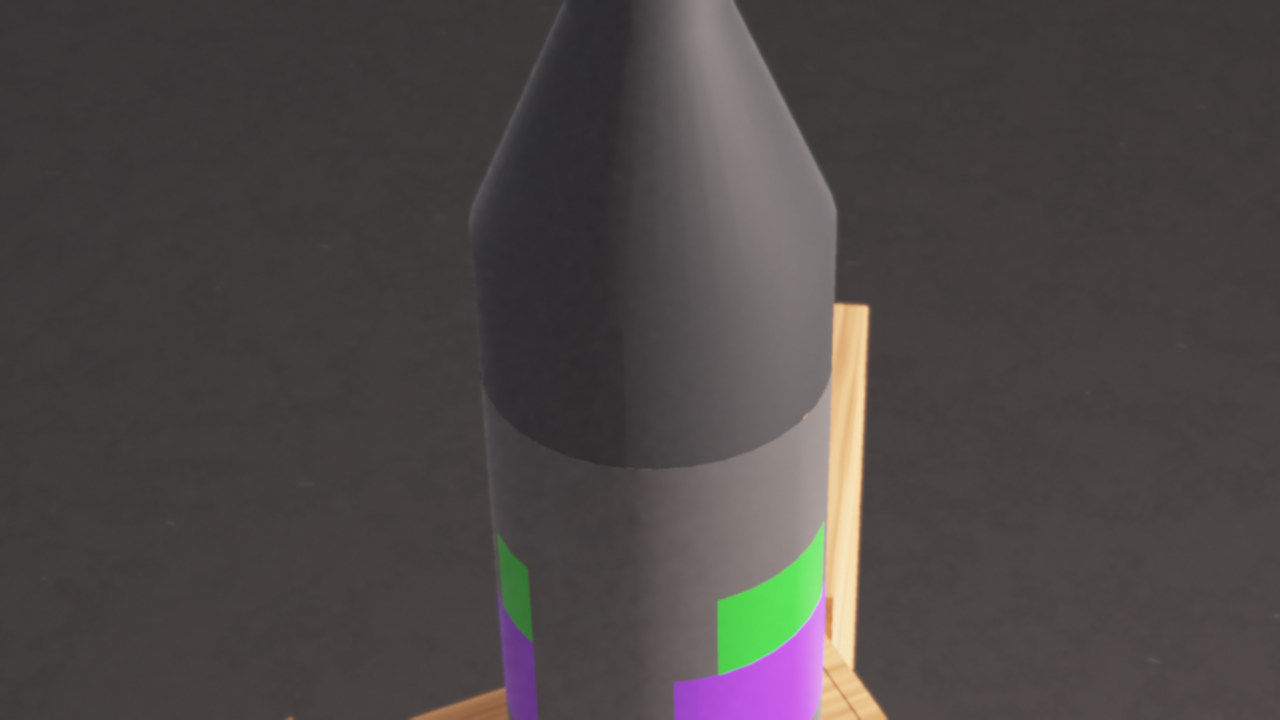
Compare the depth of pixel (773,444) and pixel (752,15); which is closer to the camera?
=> Pixel (773,444)
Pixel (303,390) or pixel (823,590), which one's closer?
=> Pixel (823,590)
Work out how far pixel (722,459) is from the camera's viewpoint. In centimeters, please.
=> 50.6cm
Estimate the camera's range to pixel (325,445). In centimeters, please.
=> 154.8cm
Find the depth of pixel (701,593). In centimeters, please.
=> 52.7cm
